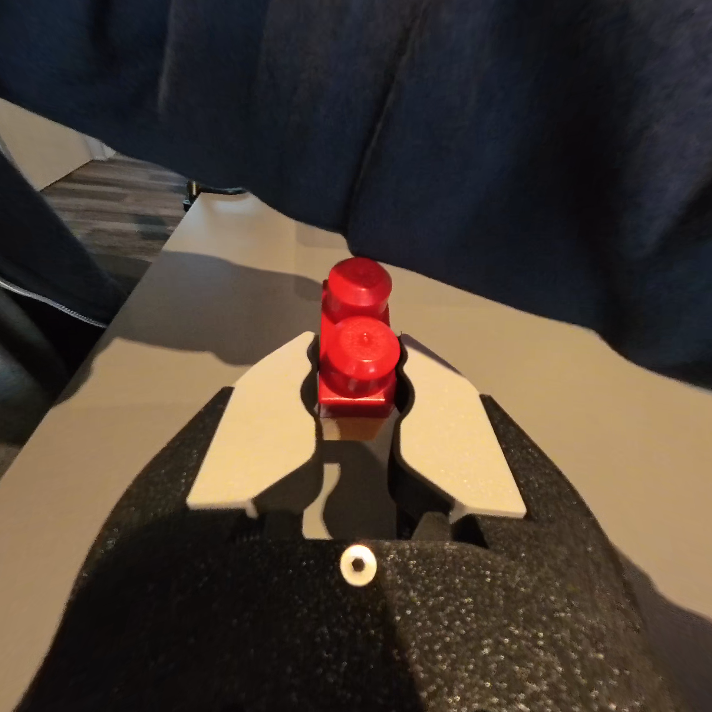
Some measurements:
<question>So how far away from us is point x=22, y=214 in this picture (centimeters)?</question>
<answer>Around 24.5 cm.</answer>
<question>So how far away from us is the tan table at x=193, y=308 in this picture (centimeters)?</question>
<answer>Around 27.5 cm.</answer>
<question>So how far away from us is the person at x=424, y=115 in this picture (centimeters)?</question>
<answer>Around 7.6 cm.</answer>
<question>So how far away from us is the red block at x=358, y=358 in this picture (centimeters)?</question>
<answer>Around 10.2 cm.</answer>
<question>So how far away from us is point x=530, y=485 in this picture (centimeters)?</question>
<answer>Around 6.8 cm.</answer>
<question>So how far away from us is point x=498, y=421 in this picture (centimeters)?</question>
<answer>Around 8.5 cm.</answer>
